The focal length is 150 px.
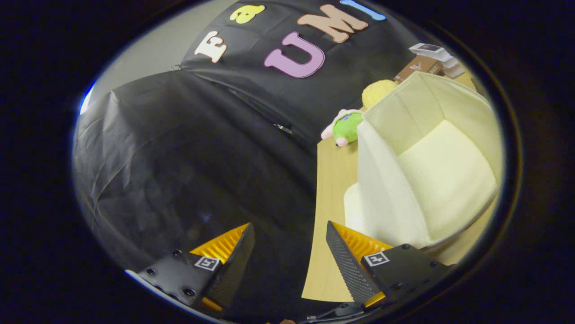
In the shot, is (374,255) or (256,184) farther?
(256,184)

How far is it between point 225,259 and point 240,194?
0.508 meters

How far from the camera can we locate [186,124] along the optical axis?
546 millimetres

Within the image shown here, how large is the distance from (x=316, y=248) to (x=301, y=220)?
0.848 feet

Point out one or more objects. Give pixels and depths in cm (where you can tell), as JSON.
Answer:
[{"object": "wooden table", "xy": [333, 180], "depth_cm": 52.5}, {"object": "cream fabric storage box", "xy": [391, 197]}, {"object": "yellow plush", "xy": [377, 92], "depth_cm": 38.5}]

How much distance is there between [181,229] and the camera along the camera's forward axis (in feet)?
1.127

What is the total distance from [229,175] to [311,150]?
639 mm

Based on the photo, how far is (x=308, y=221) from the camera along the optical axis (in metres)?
0.671

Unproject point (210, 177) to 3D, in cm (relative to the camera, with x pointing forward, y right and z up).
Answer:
(51.0, -31.3, -4.3)

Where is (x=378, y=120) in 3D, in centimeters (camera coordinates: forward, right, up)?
(24.5, 17.4, 10.8)

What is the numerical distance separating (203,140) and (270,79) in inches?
22.44

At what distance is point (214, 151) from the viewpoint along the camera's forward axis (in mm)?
577

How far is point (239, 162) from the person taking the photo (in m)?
0.628

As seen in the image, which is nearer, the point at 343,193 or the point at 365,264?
the point at 365,264

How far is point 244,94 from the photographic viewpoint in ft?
2.684

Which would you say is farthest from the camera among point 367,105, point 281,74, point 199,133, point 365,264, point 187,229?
point 281,74

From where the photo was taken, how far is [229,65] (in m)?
0.687

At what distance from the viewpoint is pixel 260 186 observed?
0.627m
